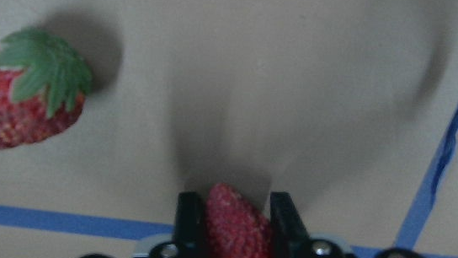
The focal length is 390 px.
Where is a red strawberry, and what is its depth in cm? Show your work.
Pixel: (31, 81)
Endpoints: (25, 29), (36, 142)
Apparent size = sqrt((36 - 25)**2 + (142 - 29)**2) = 114 px
Actual size ~ 3.3 cm
Depth = focal length * actual size / apparent size = 390 * 3.3 / 114 = 11.3 cm
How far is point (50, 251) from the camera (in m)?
0.161
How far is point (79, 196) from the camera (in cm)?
15.2
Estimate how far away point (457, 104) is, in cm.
14.6
